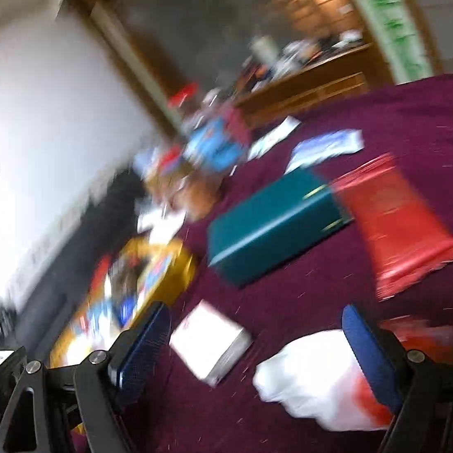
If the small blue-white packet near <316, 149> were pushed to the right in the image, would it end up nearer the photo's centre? no
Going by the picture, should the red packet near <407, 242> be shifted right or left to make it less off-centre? left
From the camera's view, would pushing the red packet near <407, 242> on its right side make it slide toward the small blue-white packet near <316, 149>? yes
